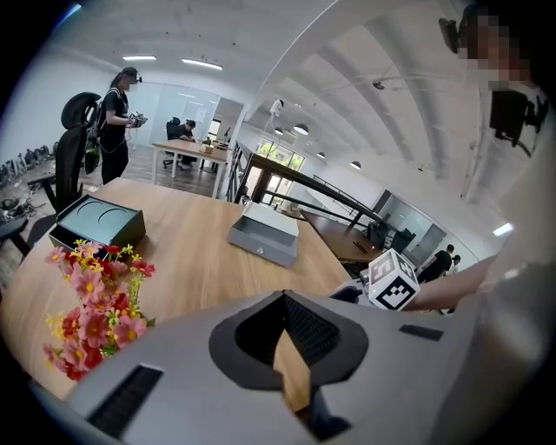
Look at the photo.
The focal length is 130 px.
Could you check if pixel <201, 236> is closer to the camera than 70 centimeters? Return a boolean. true
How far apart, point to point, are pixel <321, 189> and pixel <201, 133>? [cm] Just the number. 488
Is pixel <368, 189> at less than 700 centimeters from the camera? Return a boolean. true
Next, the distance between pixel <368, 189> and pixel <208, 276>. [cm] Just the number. 678
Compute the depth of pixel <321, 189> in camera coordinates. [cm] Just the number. 120
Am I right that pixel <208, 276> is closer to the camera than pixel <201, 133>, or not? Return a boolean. true
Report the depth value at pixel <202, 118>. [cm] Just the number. 338
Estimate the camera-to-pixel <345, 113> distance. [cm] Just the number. 338
